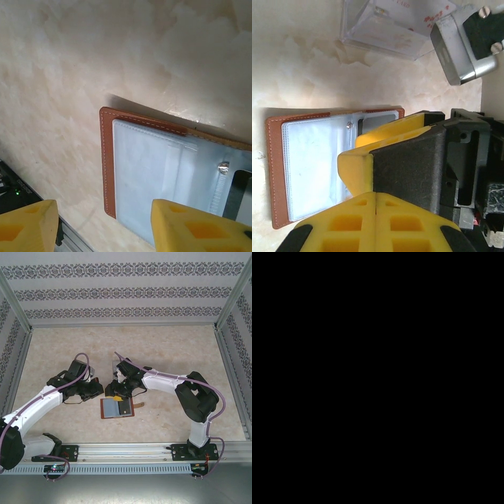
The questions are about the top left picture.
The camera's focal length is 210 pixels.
How far is the open card holder located at [146, 160] laterally from where the fingertips are?
(a) 1.0in to the right
(b) 1.0in to the left

a

If the gripper moves 0.7in in the direction it points, is it still short of the open card holder located at [146, 160], or not?
(a) No
(b) Yes

b

